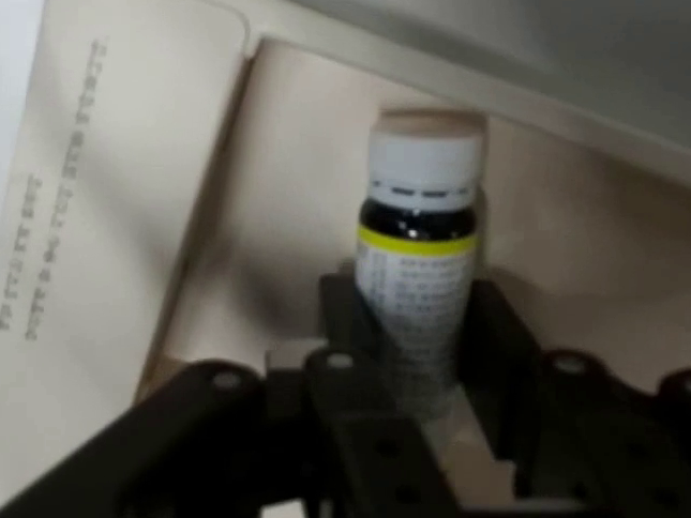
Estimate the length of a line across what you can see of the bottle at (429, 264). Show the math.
Physical size: about 2.3 cm
Opposite edges: (355, 256), (474, 269)
Size in pixels = sqrt((474 - 355)^2 + (269 - 256)^2) = 120 px
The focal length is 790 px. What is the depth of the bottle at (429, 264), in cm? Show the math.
Depth = focal length * physical size / size in pixels = 790 * 2.3 / 120 = 15.1 cm
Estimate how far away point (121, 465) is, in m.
0.100
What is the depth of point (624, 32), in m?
0.163
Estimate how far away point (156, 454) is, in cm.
10.2
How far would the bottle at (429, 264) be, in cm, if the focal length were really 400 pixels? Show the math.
Depth = focal length * physical size / size in pixels = 400 * 2.3 / 120 = 7.7 cm
